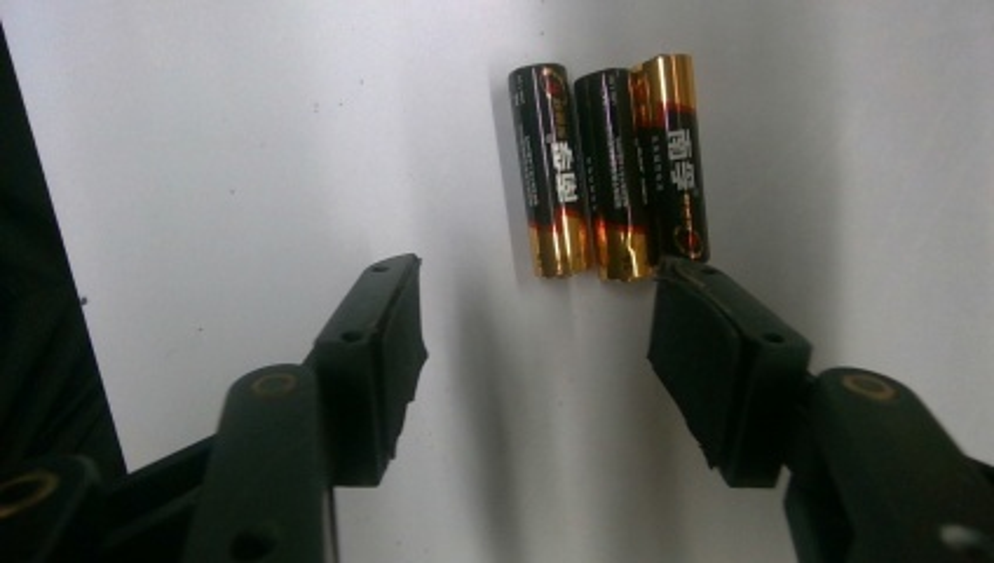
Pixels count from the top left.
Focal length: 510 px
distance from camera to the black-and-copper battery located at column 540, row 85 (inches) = 5
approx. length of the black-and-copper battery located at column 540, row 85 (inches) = 2
